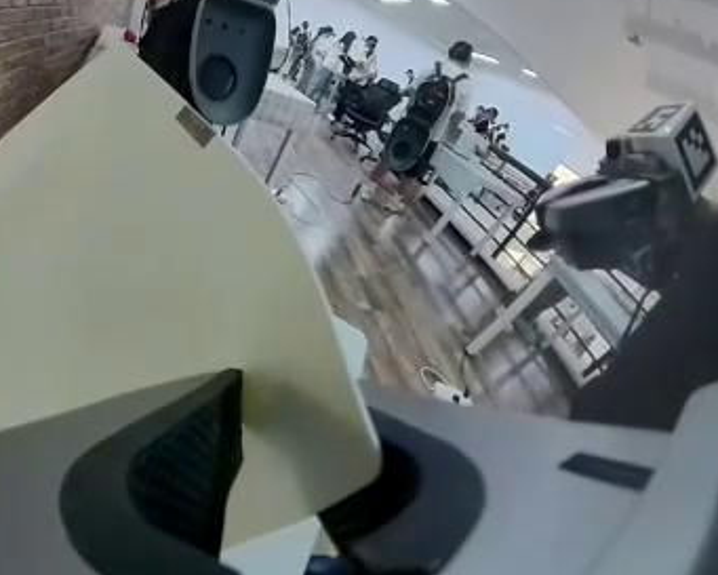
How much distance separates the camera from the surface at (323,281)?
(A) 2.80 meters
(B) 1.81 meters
B
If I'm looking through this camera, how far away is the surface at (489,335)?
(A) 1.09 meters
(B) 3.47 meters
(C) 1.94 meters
C
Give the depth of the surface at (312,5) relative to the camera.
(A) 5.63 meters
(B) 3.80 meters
B
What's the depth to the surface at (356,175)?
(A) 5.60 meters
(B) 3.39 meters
B
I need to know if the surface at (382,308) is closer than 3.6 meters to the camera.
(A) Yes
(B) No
A
